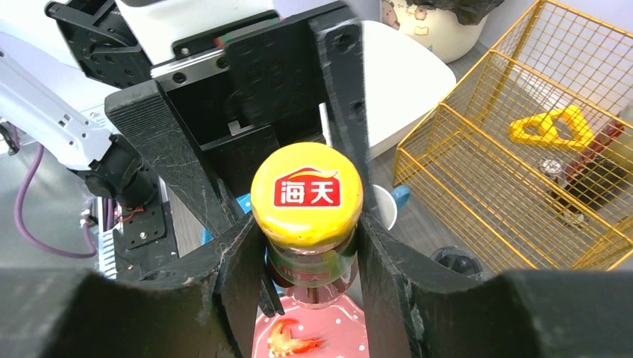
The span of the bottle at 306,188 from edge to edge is 2.8 centimeters.
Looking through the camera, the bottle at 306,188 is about 9.4 centimeters away.
